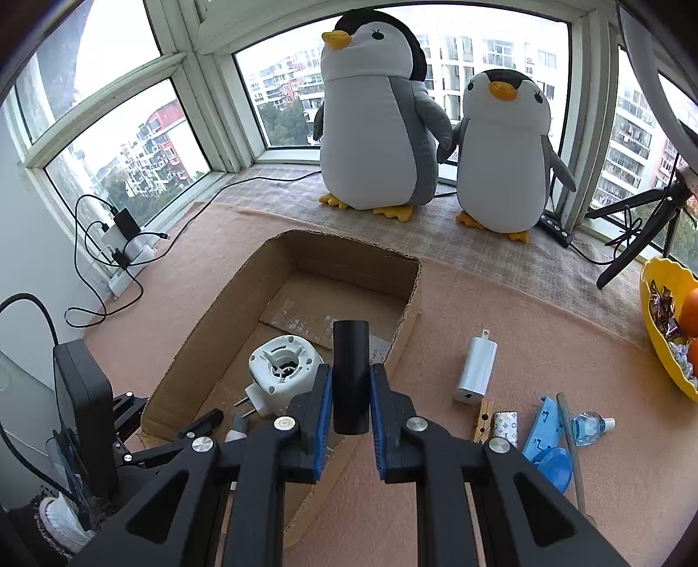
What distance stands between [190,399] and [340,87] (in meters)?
0.396

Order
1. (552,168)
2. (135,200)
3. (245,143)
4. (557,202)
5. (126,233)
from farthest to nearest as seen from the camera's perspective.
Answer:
(245,143) → (135,200) → (126,233) → (557,202) → (552,168)

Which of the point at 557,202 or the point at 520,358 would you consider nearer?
the point at 520,358

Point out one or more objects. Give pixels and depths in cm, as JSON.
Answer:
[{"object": "white charger", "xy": [476, 371], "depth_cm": 18.7}, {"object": "black cylinder", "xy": [350, 375], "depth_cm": 11.1}]

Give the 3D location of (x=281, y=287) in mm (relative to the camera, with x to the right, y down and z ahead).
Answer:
(-81, -18, 310)

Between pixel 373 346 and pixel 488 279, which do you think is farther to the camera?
pixel 488 279

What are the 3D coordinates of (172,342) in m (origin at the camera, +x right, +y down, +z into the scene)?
(-0.238, 0.053, 0.302)

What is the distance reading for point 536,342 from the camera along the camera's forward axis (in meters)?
0.219

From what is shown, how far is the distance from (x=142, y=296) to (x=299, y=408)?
45.7cm

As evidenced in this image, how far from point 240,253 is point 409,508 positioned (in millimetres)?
384

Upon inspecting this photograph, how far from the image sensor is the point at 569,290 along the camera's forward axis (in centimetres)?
24.2

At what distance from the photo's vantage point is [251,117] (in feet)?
1.658

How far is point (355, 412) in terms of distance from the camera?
0.108 m

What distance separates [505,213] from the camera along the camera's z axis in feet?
0.914

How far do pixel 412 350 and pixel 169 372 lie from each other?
0.752 ft

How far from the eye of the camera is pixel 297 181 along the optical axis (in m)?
0.487

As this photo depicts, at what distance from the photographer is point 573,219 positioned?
0.271 metres

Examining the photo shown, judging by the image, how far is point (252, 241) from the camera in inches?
15.30
